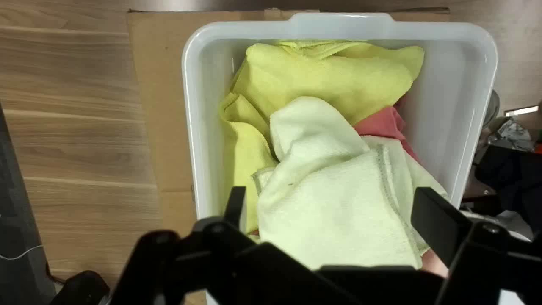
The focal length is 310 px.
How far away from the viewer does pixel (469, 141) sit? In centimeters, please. 28.8 cm from the camera.
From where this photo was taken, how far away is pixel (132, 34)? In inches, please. Roughly 13.8 in.
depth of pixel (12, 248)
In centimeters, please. 183.8 cm from the camera.
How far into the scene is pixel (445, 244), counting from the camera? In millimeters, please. Around 131 mm.
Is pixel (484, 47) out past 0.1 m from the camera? Yes.
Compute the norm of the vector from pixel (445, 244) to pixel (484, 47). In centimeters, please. Close to 20.4 cm.
